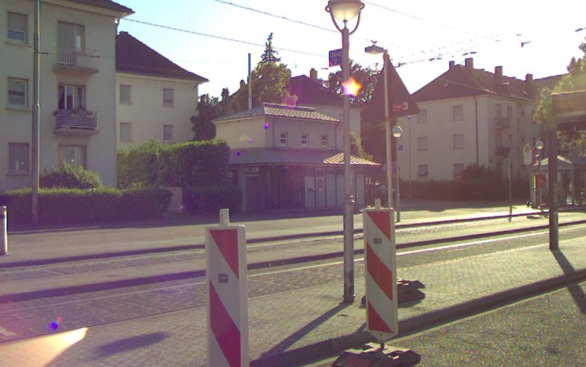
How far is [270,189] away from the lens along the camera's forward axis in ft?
108

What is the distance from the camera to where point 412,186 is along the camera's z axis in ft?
186

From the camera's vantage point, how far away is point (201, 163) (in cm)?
3095

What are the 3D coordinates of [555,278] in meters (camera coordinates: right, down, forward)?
(3.82, 1.34, 9.71)

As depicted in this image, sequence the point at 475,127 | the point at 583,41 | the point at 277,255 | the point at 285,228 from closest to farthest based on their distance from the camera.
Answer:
the point at 277,255, the point at 285,228, the point at 583,41, the point at 475,127

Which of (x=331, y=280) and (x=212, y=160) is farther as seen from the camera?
(x=212, y=160)

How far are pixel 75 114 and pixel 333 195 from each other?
1629cm

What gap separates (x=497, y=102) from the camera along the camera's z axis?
64.6 meters

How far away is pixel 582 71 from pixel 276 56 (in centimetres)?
3119

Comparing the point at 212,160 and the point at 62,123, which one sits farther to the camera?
the point at 212,160

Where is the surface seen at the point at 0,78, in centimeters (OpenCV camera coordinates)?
(-1305, -451, 2561)

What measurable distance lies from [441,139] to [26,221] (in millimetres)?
51558

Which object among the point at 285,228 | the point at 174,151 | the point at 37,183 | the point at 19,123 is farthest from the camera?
the point at 174,151

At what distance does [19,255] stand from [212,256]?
14.0ft

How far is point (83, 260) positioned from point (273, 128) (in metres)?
24.0

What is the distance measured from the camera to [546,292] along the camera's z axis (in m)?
9.12

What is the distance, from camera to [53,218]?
2318cm

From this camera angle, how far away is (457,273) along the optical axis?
9821mm

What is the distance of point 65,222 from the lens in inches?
915

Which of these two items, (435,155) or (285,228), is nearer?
(285,228)

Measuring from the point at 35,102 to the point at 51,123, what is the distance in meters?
1.17

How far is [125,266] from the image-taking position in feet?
35.3

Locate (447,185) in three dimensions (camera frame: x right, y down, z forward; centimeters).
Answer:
(1309, 17, 5523)
